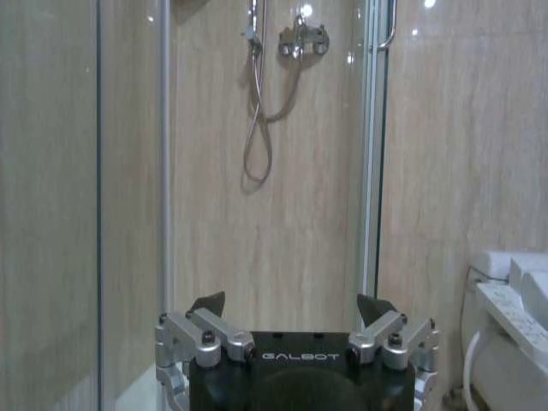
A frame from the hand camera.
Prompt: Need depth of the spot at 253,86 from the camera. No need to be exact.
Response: around 122 cm

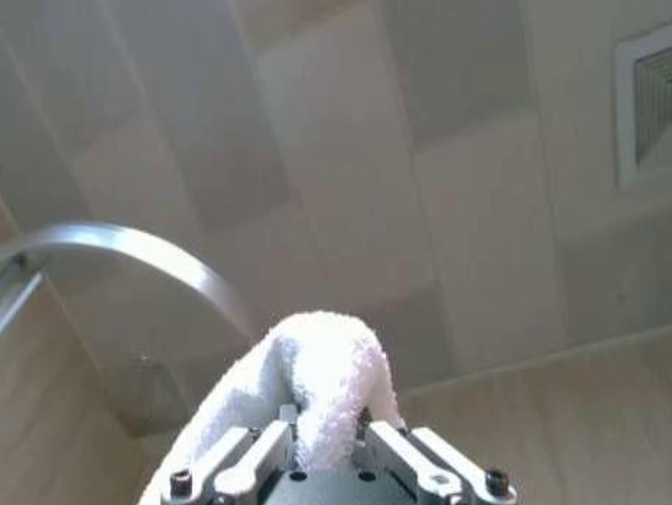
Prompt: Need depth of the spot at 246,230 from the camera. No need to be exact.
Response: around 137 cm

